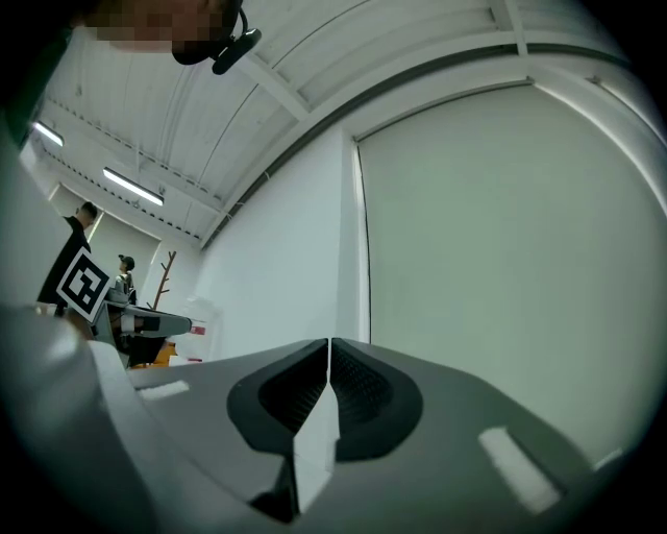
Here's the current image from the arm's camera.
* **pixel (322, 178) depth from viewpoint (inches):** 33.2
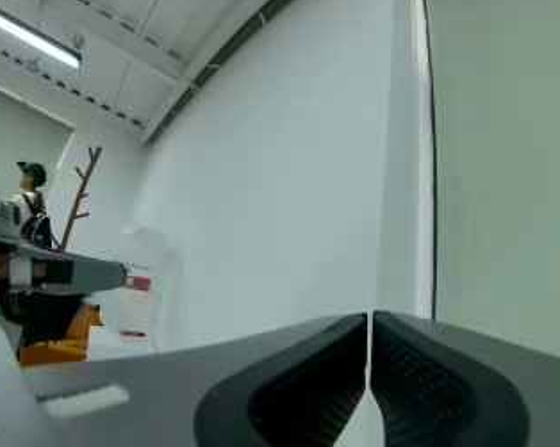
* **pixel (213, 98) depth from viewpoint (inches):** 73.7
